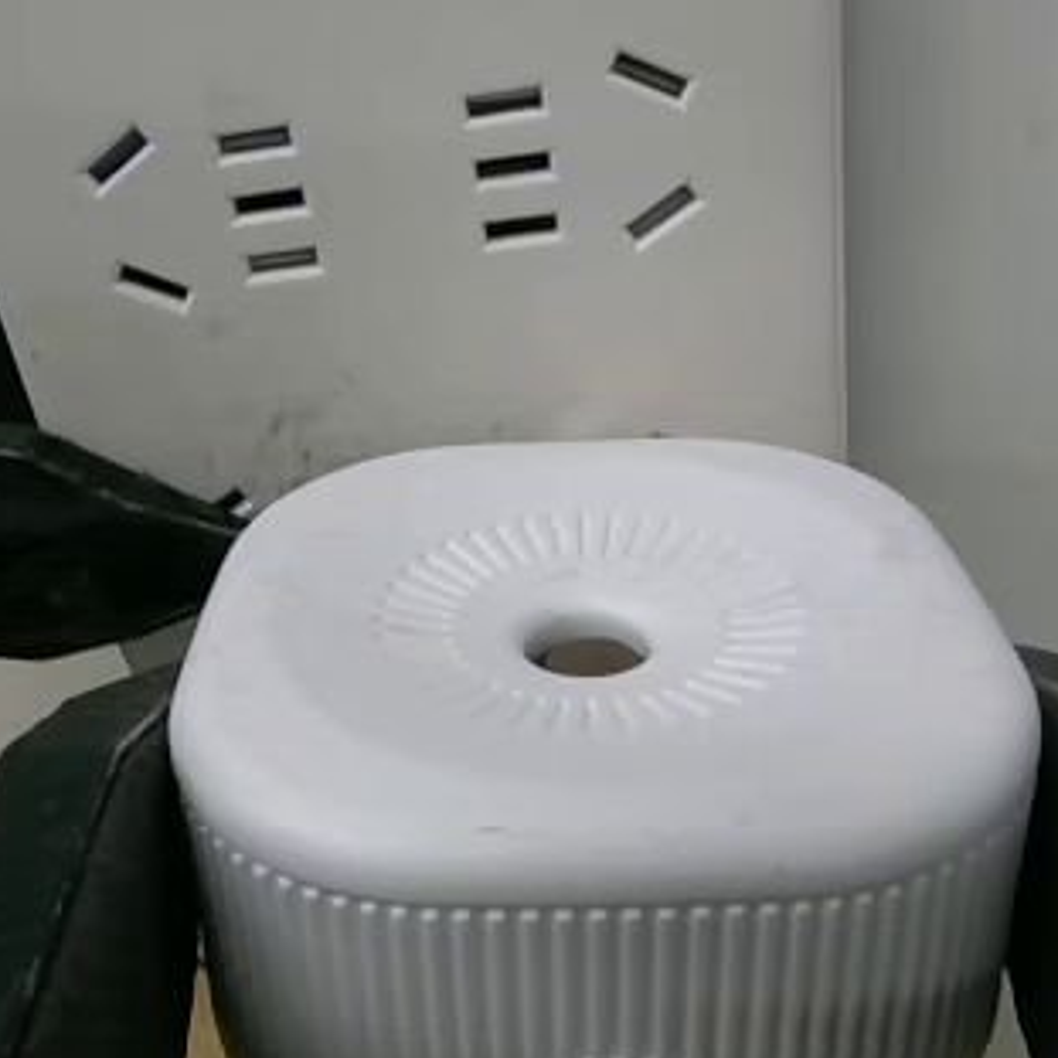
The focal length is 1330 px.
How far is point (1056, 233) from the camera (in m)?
0.15
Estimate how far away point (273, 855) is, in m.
0.07
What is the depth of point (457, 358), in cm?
12.6
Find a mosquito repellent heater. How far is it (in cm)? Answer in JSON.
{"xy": [610, 831], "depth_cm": 7.0}
